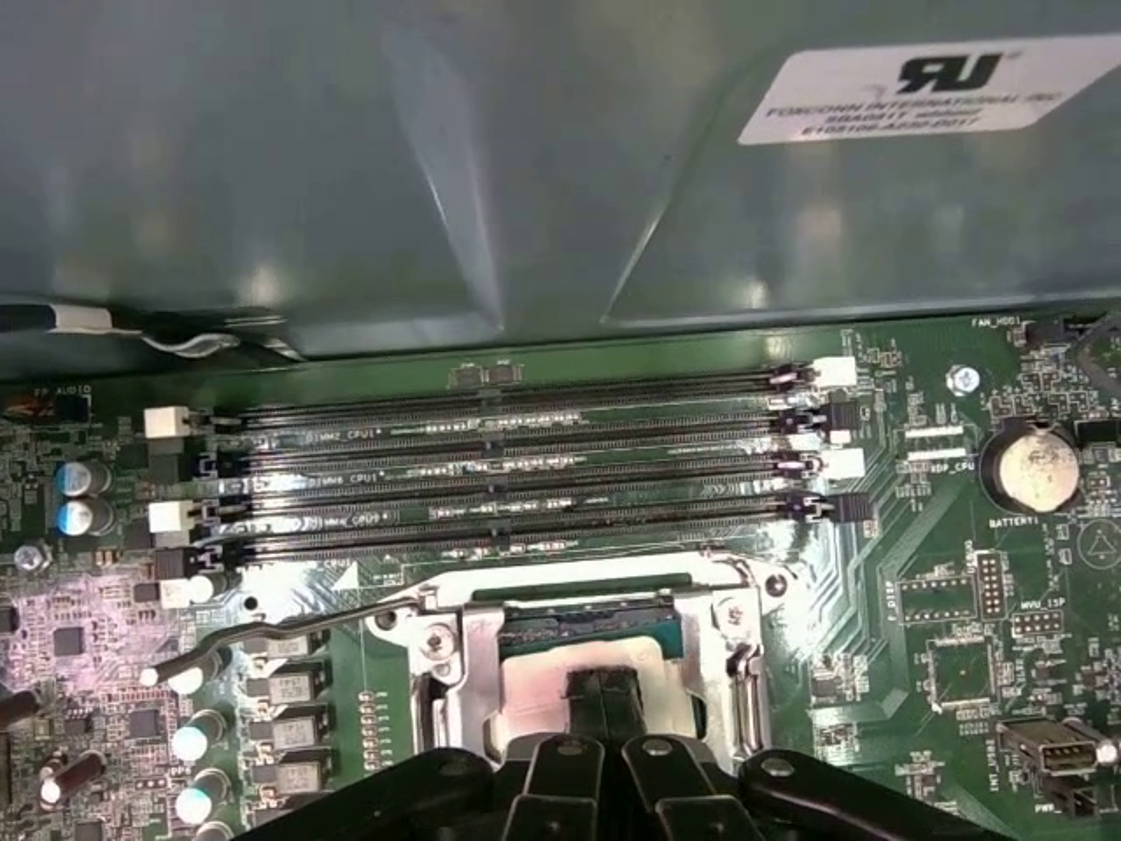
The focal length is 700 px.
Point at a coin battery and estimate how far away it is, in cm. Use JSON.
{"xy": [1027, 472], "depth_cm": 16.9}
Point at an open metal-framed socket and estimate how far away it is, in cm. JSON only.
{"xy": [447, 642], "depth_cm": 16.3}
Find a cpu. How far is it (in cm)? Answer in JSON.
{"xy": [528, 694], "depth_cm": 16.3}
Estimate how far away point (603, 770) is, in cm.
10.7
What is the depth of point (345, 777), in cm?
16.6
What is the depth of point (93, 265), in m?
0.103
